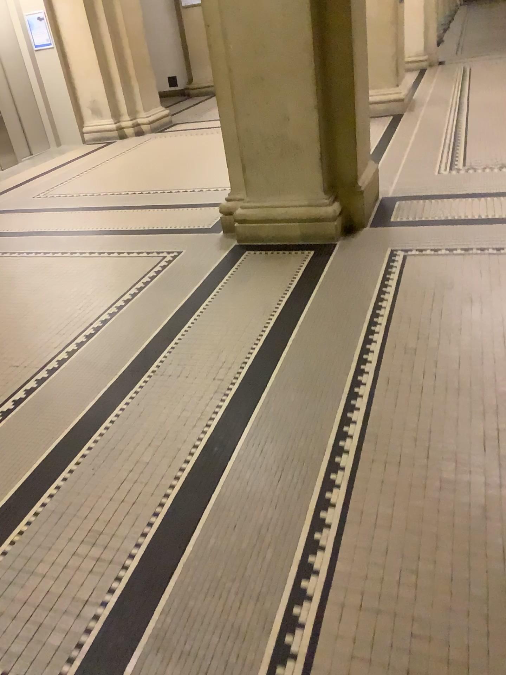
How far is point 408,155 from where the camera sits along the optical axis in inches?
196

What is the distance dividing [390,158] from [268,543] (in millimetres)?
4174

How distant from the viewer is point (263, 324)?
2.76 meters

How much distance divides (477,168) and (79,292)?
3.20 m

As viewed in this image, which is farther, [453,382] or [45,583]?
[453,382]

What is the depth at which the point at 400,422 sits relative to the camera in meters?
2.00

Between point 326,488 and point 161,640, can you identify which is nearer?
point 161,640

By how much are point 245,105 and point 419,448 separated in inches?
96.9

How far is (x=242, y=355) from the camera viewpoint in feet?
8.31

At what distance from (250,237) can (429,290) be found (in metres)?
1.36

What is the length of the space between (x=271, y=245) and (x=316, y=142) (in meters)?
0.70

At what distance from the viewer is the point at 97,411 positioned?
7.63 ft

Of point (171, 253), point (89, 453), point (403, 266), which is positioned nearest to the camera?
point (89, 453)

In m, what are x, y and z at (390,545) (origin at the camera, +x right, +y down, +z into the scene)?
(0.39, 0.60, 1.56)

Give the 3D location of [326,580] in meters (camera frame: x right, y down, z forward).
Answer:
(0.20, 0.67, 1.49)

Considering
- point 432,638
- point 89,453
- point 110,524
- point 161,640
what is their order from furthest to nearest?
point 89,453 > point 110,524 > point 161,640 > point 432,638

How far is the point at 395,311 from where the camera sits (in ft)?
8.82

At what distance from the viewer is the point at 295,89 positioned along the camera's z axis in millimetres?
3250

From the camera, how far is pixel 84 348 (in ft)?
9.28

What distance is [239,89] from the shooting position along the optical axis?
3.43 m

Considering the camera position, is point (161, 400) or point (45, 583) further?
point (161, 400)

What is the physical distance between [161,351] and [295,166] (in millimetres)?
1565

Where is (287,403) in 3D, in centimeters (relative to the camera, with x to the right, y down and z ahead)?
(14, 29, 218)
